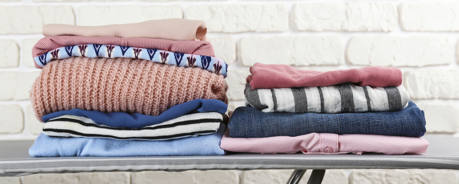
Depth to the black and white striped sweater seen at x=146, y=132, please. Use mm. Leave out the unit. Answer: 486
Depth to the pink ribbed knit sweater seen at x=121, y=85, please. Use mm. Leave out the unit. Answer: 505
Depth to point x=197, y=128, please. Use mm. Leave out the unit. Answer: 489
Depth to the light blue folded garment seen at x=128, y=147, please. Use mm. Leave out the unit. Answer: 486
Depth to the rose pink folded top seen at x=324, y=143, please. Use mm. Leave out the unit. Answer: 491
Depth to point x=169, y=54, please. Use mm. Leave out the unit. Answer: 521
What is the distance between the light blue folded garment seen at x=128, y=147 and the pink ribbed knit sweater seen at x=121, y=85, measured point to point (mm)? Leave out the unit. Answer: 99
How far off is point x=338, y=132 from whoever took this picture (mm)? Leave out the unit. Answer: 495
